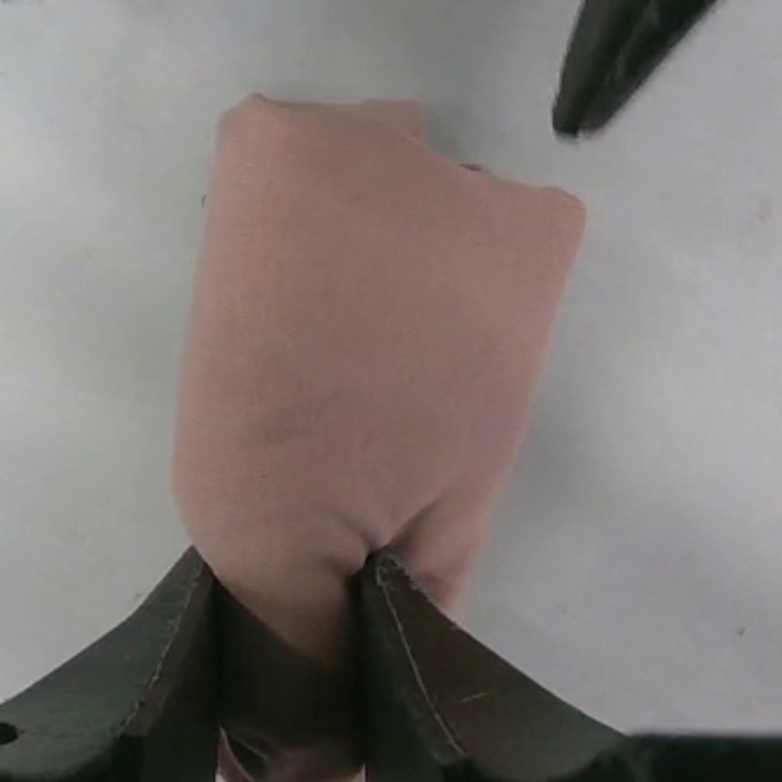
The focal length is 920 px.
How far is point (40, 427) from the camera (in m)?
0.15
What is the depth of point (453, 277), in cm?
12.0
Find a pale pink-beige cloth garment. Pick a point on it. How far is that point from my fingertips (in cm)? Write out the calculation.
Where the fingertips would meet: pixel (288, 563), depth ≈ 14.9 cm
Pale pink-beige cloth garment: pixel (382, 279), depth ≈ 11.8 cm
Forward = object depth − fingertip depth = 11.8 − 14.9 = -3.1 cm
Right of the fingertips ≈ 1.2 cm
Down from the fingertips ≈ -4.0 cm
Total distance = √(forward² + right² + down²) = √((-3.1)² + 1.2² + (-4.0)²) = 5.2 cm
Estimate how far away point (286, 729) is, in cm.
12.7
